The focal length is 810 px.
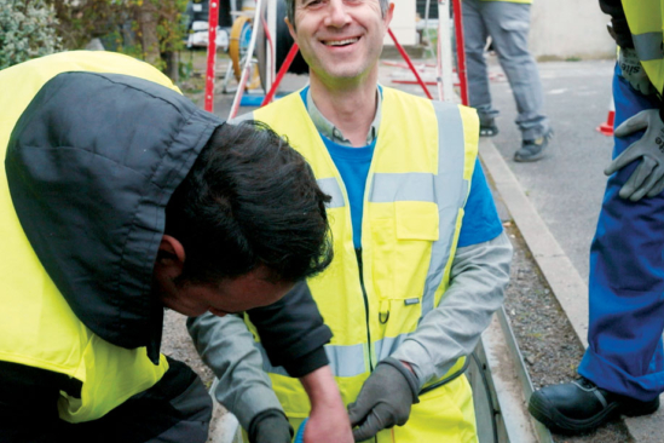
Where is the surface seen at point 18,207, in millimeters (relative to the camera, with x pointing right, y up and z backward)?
(-489, 22, -1277)

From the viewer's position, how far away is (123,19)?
689cm

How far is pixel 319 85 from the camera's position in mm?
2186

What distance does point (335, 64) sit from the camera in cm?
215

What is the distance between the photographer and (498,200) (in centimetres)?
489

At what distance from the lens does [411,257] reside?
205cm

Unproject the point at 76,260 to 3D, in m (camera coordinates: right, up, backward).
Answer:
(-0.39, -0.06, -1.24)

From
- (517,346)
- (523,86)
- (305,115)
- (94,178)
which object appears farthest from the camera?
(523,86)

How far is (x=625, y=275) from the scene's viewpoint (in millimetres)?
2442

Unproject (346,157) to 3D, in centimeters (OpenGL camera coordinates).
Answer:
(4, 17, -214)

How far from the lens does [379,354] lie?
2057 mm

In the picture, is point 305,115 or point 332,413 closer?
point 332,413

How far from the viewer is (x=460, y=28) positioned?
17.5ft

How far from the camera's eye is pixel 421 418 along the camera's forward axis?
6.77ft

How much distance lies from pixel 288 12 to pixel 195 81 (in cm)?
726

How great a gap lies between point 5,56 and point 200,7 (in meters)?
9.09

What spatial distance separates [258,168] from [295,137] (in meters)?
0.85

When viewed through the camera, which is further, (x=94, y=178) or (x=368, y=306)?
(x=368, y=306)

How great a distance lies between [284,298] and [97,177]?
2.24ft

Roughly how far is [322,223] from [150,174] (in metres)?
0.30

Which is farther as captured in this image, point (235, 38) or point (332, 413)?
point (235, 38)

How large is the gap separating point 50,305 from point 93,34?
6.09 metres

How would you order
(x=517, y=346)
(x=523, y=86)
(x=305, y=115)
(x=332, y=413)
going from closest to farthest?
1. (x=332, y=413)
2. (x=305, y=115)
3. (x=517, y=346)
4. (x=523, y=86)
